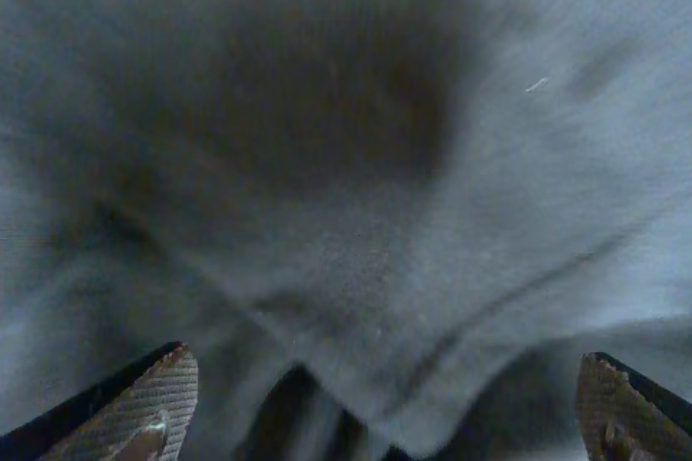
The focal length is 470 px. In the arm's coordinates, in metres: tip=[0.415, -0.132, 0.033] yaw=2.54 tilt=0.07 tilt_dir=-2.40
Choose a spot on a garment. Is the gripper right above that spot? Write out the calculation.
Garment: pixel (406, 172)
Spot straight below the gripper: (384, 266)
Offset right in the picture ≈ 0.005 m
Offset up in the picture ≈ 0.029 m
Picture right, in the arm's axes = (cos(yaw), sin(yaw)) = (cos(2.54), sin(2.54)) = (-0.824, 0.566)
Picture up, in the arm's axes = (-sin(yaw), cos(yaw)) = (-0.566, -0.824)
Move = offset right · picture right + offset up · picture up = 0.005 · (-0.824, 0.566) + 0.029 · (-0.566, -0.824) = (-0.021, -0.021) m
Target = tip + move = (0.415, -0.132) + (-0.021, -0.021) = (0.394, -0.153) m
Distance to move = √((-0.021)² + (-0.021)²) = 0.030 m
Lined up (within 0.02 m)? 0.030 ≥ 0.02, so no
